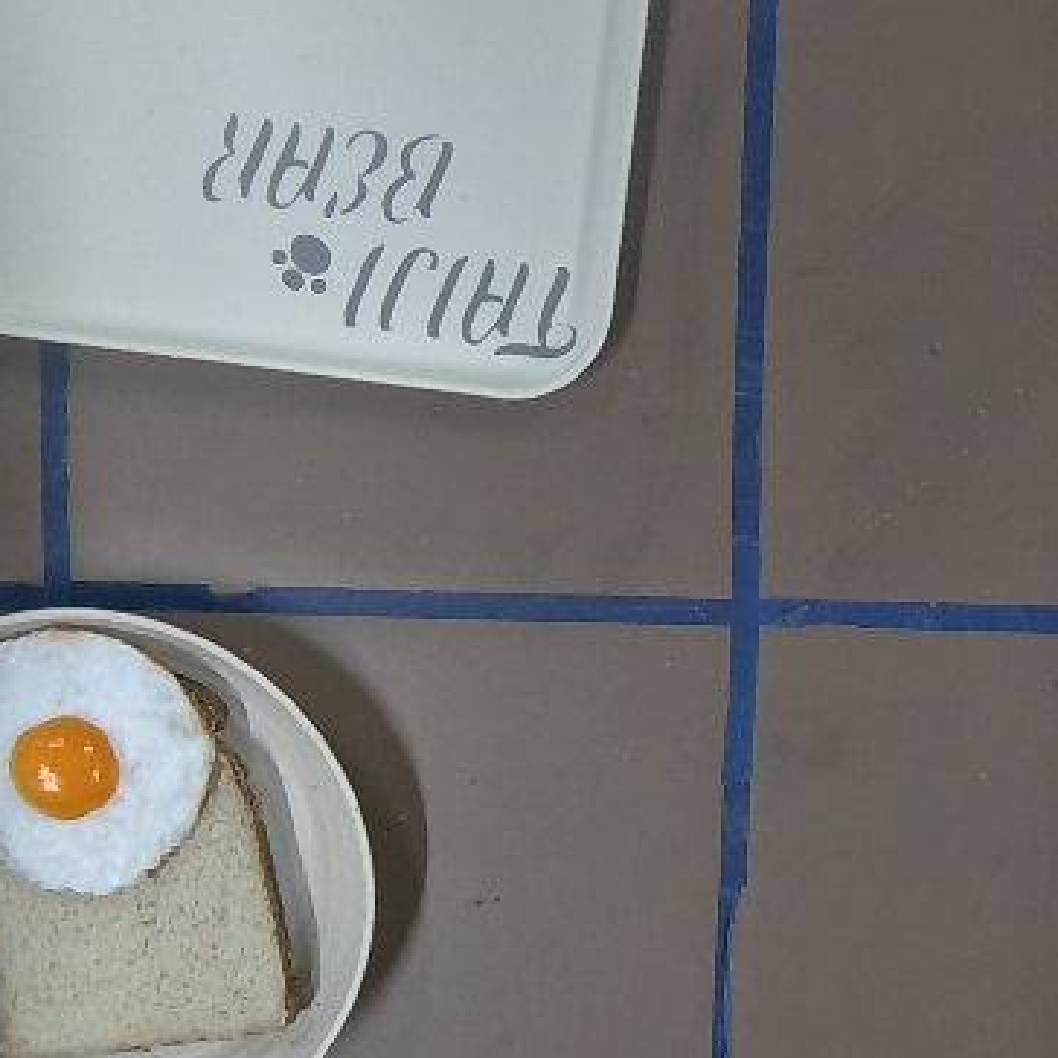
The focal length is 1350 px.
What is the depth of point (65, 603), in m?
0.486
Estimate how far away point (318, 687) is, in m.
0.489
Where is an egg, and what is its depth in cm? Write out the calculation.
Position in the image: (74, 745)
Edges: (1, 861), (141, 651)
Span in pixels = sqrt((141 - 1)^2 + (861 - 651)^2) = 252 px
Real span: about 9.1 cm
Distance = focal length * real span / span in pixels = 1350 * 9.1 / 252 = 48.8 cm
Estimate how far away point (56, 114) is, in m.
0.463
